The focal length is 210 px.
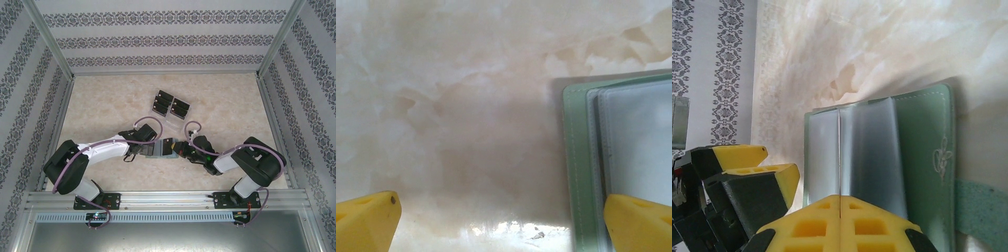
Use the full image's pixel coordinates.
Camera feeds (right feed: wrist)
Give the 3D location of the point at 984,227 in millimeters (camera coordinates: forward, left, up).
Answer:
(79, -56, -38)

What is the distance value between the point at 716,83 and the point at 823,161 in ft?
1.95

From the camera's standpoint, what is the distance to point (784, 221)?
0.07 meters

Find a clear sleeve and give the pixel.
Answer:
(871, 152)

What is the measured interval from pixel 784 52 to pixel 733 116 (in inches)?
15.81

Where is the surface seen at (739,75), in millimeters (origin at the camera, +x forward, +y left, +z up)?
(657, 324, 169)

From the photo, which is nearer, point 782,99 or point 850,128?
point 850,128

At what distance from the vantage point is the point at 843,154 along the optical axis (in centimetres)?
15.5

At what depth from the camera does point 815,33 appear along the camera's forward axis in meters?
0.23

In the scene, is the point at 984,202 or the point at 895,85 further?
the point at 895,85

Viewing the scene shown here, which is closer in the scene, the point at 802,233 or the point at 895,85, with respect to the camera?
the point at 802,233

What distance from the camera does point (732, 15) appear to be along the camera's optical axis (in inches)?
25.71

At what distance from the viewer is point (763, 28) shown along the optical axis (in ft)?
1.71

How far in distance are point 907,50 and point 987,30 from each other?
0.04 m

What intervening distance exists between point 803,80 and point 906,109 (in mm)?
175

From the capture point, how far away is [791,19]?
31.1 cm

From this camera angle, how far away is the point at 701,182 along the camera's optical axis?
194 mm

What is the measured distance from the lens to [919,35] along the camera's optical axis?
0.360ft
